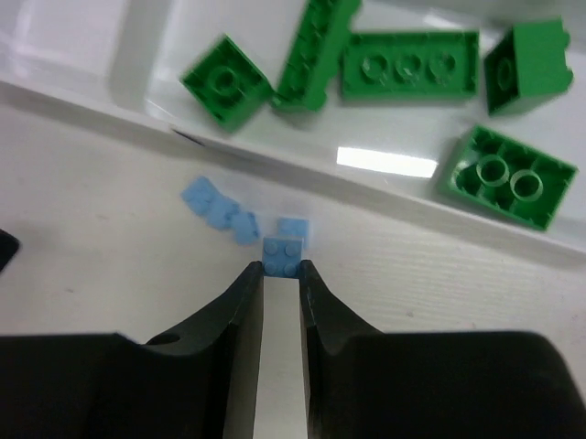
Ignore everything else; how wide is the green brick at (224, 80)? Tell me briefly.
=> 3.4 cm wide.
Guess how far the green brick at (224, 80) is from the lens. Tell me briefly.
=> About 17.8 cm.
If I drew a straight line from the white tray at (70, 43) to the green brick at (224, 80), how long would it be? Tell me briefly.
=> approx 10.6 cm
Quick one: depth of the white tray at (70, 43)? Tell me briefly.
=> Roughly 20.8 cm from the viewpoint.
